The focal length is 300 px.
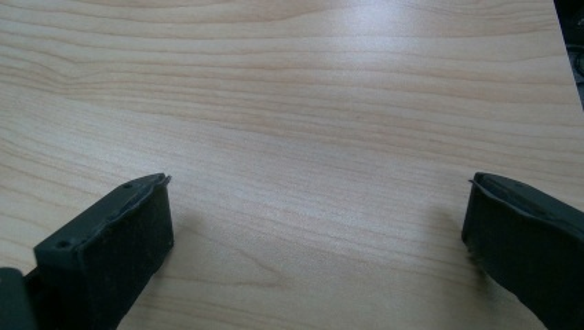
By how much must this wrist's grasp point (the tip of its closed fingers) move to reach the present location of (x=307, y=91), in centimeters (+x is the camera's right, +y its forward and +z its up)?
(-0.2, 1.1, 3.7)

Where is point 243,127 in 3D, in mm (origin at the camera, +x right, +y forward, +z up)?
(-19, 116, 15)

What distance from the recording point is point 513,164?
0.108 meters

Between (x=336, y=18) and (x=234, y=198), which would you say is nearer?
(x=234, y=198)

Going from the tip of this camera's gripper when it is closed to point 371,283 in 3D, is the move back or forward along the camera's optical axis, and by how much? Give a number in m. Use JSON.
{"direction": "back", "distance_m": 0.022}

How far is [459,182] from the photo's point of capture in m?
0.105

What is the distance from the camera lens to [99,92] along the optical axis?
0.410ft

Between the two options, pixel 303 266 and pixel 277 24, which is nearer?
pixel 303 266

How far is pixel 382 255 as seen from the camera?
94mm

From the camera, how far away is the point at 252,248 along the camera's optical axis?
3.77 inches

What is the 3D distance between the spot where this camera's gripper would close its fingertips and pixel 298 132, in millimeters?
20

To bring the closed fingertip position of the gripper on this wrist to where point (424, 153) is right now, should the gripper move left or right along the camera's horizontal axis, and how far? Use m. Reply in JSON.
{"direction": "right", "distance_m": 0.040}

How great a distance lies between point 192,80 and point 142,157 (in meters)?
0.039

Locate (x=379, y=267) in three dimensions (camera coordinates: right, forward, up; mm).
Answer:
(27, 93, -32)

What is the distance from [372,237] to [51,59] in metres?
0.156

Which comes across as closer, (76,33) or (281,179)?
(281,179)

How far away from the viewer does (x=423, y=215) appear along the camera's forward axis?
10.0cm

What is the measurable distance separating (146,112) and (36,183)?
0.046m

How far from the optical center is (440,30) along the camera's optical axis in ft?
0.455

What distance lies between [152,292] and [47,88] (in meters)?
0.101

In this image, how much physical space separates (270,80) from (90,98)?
0.075 metres

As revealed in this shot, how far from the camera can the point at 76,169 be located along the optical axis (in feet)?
0.358

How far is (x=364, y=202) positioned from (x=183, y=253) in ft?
0.201

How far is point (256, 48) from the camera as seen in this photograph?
5.31 inches

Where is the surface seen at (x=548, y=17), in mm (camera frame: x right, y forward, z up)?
(123, 142, 70)
